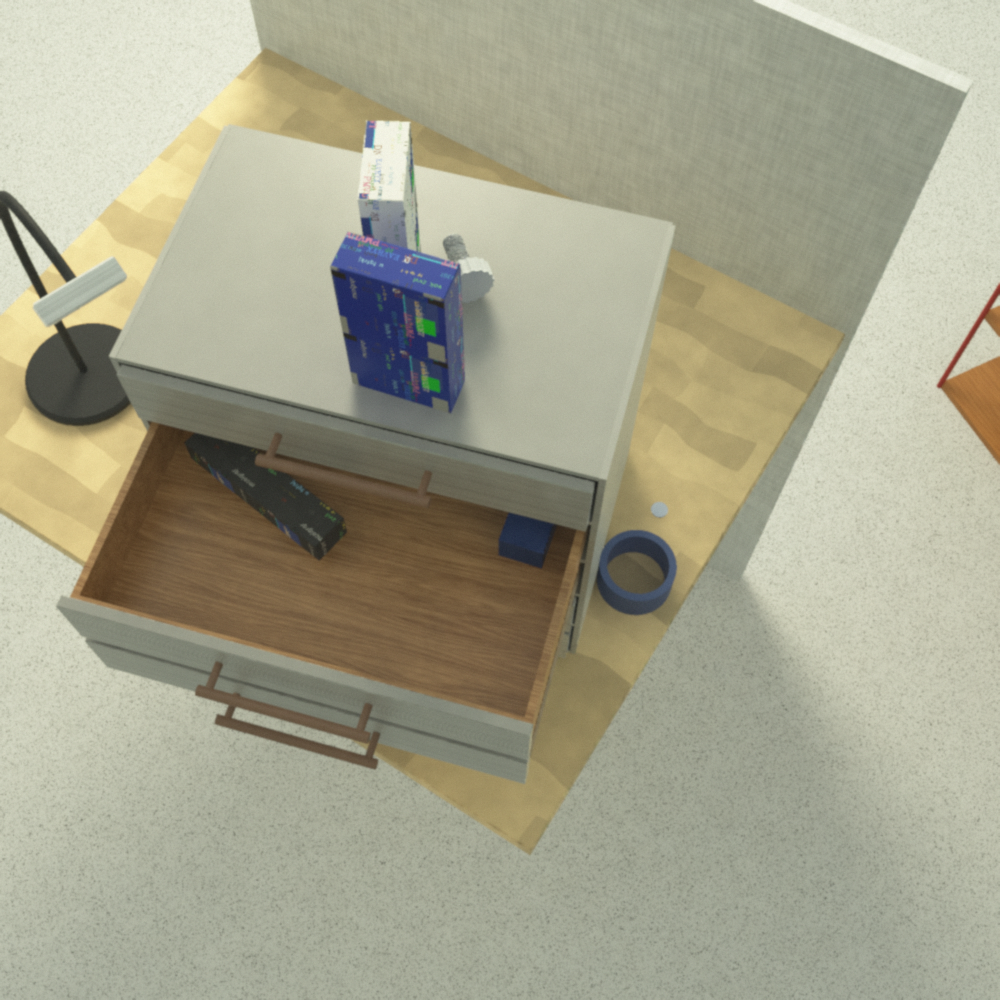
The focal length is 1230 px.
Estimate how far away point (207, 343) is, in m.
1.140
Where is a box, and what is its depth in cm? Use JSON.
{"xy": [401, 320], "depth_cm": 99.9}
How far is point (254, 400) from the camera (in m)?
1.123
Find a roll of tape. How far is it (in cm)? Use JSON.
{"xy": [645, 547], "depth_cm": 153.3}
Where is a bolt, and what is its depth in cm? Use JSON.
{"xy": [471, 269], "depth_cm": 112.1}
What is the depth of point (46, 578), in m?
2.484
